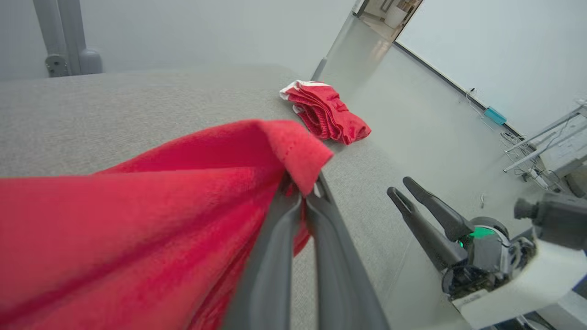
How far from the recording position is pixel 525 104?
2614mm

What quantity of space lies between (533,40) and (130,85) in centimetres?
380.2

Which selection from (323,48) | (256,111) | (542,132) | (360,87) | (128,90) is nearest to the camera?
(128,90)

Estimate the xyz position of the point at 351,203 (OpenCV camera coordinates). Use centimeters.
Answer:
(8.9, 7.1, 34.2)

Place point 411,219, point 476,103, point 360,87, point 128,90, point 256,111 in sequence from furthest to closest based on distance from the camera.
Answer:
1. point 476,103
2. point 360,87
3. point 256,111
4. point 128,90
5. point 411,219

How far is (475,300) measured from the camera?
0.155 m

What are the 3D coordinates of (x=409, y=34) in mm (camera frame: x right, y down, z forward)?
(1732, -1844, 3297)

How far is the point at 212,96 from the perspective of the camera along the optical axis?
1.187ft

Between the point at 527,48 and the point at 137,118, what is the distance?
3813mm

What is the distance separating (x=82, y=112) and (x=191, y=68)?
0.206m

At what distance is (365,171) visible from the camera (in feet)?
1.360

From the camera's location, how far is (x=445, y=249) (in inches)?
7.00

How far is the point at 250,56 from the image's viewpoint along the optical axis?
33.04 inches

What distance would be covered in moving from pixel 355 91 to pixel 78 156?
1.906 metres

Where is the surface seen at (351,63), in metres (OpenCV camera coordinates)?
(0.586, -0.964, 2.296)

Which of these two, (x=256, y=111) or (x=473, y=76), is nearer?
(x=256, y=111)

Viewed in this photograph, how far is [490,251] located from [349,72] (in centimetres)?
218.6

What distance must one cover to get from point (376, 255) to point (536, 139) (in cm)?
369.9

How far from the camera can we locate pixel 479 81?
2876 mm

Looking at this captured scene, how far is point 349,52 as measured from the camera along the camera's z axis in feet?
8.271

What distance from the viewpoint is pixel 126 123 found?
0.260m

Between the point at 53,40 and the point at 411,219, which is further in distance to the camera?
the point at 53,40

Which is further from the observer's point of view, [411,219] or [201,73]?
[201,73]
